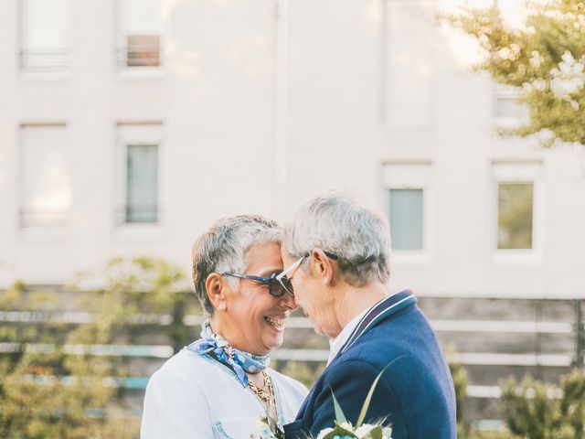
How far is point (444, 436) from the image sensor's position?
1851 millimetres

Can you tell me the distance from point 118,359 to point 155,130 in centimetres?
445

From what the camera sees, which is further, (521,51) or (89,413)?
(89,413)

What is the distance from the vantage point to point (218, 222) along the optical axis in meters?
2.33

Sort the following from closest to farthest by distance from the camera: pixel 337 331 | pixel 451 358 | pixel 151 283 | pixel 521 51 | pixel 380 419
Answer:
1. pixel 380 419
2. pixel 337 331
3. pixel 521 51
4. pixel 451 358
5. pixel 151 283

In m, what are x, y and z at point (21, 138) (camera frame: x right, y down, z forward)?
(-4.03, -1.20, 12.66)

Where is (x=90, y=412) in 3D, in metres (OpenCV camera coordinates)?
(-2.04, 1.94, 8.58)

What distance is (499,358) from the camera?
31.7 ft

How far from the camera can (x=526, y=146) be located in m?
11.5

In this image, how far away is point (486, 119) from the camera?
1159cm

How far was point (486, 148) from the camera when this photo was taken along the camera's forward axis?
1162cm

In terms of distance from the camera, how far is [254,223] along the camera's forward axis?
2309 mm

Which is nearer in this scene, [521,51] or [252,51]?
[521,51]

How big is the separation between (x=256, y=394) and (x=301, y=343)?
22.1 feet

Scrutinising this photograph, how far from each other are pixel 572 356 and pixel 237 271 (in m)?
7.09

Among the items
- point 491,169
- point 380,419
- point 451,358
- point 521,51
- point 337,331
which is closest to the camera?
point 380,419

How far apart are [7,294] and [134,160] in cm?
391

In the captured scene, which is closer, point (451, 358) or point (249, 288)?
point (249, 288)

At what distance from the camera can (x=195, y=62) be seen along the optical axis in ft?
40.2

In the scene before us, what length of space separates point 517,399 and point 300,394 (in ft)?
17.2

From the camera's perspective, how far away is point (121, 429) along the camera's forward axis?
836cm

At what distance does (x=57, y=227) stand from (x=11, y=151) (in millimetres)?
1300

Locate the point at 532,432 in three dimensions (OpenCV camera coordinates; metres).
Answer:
(1.98, 1.76, 7.03)
